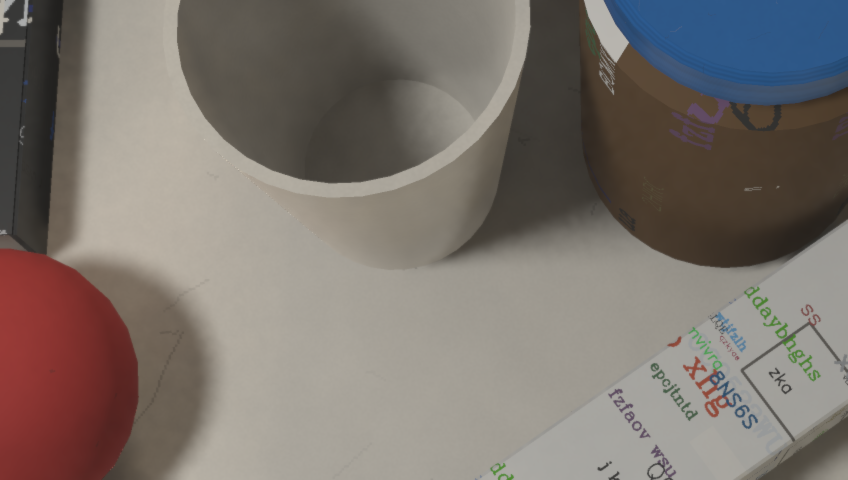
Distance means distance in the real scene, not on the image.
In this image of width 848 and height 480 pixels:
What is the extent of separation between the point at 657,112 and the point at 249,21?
10.7cm

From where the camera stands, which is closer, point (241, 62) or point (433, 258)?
point (241, 62)

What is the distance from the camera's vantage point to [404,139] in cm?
49.1

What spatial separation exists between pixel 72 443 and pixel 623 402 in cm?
12.8

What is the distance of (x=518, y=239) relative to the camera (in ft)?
1.59

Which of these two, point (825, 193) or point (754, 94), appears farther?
point (825, 193)

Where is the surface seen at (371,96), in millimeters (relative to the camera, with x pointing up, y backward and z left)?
(38, -495, 14)

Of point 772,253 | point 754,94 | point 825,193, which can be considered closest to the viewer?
point 754,94

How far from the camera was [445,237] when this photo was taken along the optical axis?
0.46 metres

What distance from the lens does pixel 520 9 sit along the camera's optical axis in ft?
1.27

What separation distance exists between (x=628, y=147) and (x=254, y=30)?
0.09 meters

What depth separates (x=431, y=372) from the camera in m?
0.48

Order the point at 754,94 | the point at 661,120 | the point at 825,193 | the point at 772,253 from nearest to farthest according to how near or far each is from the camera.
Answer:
the point at 754,94
the point at 661,120
the point at 825,193
the point at 772,253

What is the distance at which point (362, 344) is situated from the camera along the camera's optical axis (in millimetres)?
482

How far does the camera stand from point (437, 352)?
0.48 meters

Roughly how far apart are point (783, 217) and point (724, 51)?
0.300ft

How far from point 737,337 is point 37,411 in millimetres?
162

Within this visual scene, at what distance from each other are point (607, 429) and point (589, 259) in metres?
0.07

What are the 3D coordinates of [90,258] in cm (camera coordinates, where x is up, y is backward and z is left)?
(-0.5, -49.5, 8.8)

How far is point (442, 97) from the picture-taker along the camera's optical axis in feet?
1.62

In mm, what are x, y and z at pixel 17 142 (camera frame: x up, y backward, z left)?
(25, -475, 103)

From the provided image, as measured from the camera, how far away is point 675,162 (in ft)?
1.31
